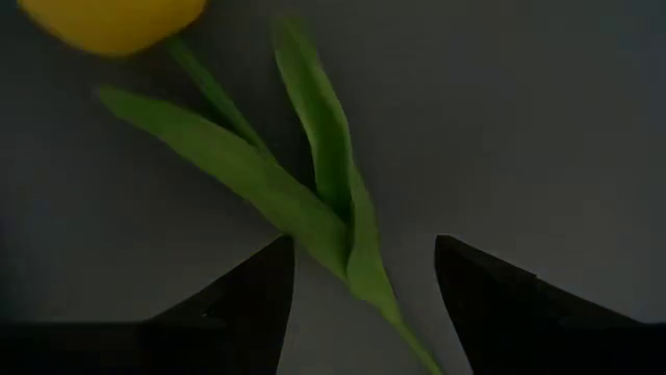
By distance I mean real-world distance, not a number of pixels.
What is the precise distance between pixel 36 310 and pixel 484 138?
173 millimetres

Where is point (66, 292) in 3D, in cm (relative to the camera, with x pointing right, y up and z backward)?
(-9.9, -3.7, -12.2)

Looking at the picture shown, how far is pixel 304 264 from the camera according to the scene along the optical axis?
0.126 metres

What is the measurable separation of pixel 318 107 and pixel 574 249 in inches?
4.86

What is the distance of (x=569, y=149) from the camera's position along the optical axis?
0.385 feet

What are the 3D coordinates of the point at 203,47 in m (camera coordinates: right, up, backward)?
(-0.035, 0.038, -0.090)

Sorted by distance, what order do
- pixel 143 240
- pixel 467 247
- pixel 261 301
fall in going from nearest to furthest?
pixel 261 301 < pixel 467 247 < pixel 143 240

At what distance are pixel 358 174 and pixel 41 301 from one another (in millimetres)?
126

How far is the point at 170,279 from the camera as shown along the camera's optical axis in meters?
0.125

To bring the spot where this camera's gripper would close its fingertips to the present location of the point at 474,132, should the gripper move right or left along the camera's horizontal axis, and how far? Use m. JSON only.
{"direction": "right", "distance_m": 0.036}

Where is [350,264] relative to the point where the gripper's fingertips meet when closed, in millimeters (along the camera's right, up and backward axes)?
(-5, -6, -4)

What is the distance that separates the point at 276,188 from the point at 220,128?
0.023m

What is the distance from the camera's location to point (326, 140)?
3.94 inches

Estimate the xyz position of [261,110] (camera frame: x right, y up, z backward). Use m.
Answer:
(-0.022, 0.023, -0.100)

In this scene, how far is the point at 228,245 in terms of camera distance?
12.0cm

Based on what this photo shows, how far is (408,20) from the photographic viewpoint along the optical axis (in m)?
0.093

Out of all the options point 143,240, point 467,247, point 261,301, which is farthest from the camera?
point 143,240

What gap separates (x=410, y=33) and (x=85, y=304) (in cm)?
14.8

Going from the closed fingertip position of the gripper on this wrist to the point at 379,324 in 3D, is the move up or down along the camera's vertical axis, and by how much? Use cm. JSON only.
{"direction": "down", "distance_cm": 4.0}

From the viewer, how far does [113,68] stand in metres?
0.090

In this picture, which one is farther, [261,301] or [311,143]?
[311,143]

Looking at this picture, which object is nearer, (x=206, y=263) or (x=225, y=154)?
(x=225, y=154)

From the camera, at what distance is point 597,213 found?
0.433 ft

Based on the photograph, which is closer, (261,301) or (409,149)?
(261,301)

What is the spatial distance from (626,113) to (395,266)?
3.77 inches

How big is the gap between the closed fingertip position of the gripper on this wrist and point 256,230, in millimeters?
39

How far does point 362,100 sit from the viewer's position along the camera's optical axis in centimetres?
10.2
